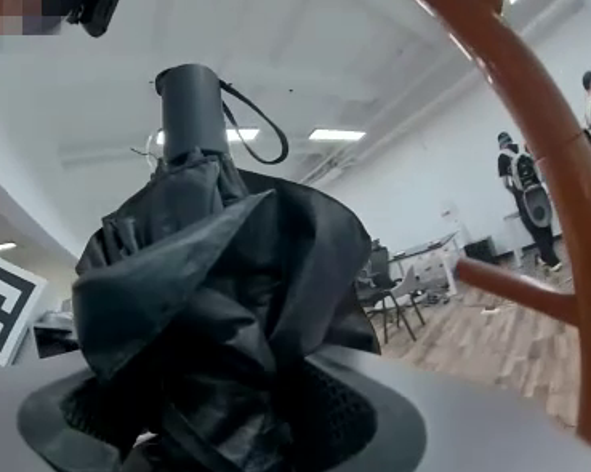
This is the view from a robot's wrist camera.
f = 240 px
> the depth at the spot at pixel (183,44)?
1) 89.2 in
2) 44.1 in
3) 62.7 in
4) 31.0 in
1
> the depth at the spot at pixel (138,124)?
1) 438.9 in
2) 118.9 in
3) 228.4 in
2
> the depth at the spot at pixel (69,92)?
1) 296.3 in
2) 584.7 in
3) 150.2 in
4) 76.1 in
4
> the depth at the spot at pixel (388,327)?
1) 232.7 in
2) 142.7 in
2
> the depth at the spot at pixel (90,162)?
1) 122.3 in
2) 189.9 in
1
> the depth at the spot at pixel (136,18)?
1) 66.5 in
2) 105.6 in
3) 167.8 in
1
